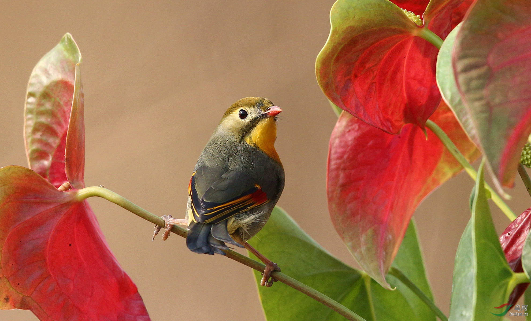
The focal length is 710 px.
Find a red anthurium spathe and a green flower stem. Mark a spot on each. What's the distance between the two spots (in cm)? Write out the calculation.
Red anthurium spathe: pixel (385, 183), depth: about 40.5 cm
Green flower stem: pixel (468, 167), depth: about 38.0 cm
Gap across the image: about 4.1 cm
Depth gap = 40.5 - 38.0 = 2.5 cm
Total distance = sqrt(gap across the image^2 + depth gap^2) = sqrt(4.1^2 + 2.5^2) = 4.8 cm
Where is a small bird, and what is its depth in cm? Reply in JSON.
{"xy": [234, 183], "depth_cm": 42.1}
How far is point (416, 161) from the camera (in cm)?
41.7
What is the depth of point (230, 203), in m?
0.414
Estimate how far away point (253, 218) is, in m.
0.425
